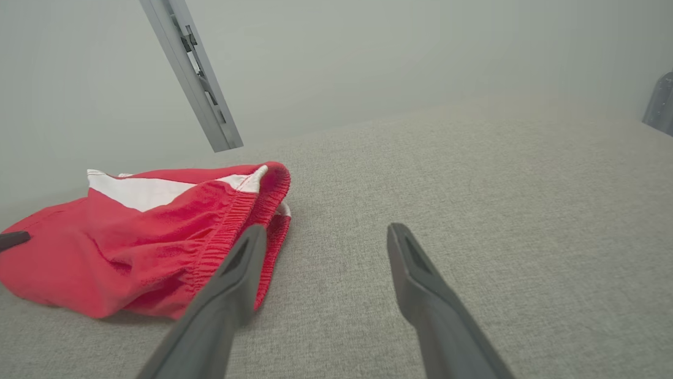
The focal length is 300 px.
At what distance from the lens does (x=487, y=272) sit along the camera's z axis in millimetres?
177

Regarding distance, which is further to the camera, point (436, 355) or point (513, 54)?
point (513, 54)

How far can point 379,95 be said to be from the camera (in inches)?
25.95

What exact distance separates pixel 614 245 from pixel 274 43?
23.43 inches

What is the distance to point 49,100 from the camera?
60.8 cm

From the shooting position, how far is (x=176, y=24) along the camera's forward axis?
0.573 metres

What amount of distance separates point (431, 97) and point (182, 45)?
516mm

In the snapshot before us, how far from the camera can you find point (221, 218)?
0.179 metres

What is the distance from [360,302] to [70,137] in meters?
0.811

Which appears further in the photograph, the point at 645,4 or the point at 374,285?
the point at 645,4

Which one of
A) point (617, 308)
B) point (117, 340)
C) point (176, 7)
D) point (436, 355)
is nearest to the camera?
point (436, 355)

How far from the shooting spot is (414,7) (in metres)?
0.570

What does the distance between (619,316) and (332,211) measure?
0.178m

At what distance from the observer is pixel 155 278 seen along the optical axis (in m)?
0.143

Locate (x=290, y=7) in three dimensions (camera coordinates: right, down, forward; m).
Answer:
(-0.085, -0.331, 0.562)

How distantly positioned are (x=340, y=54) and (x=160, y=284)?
1.862 feet

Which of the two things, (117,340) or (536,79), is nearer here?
(117,340)

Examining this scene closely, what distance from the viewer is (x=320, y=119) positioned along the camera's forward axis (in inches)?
26.96

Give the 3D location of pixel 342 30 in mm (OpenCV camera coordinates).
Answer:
(9, -300, 587)

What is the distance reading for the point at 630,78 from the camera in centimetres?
64.8

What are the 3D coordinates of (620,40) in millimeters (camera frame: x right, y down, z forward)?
(556, -291, 605)

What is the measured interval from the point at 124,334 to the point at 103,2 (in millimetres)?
624

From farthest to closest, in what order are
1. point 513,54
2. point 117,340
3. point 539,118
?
point 513,54 > point 539,118 > point 117,340
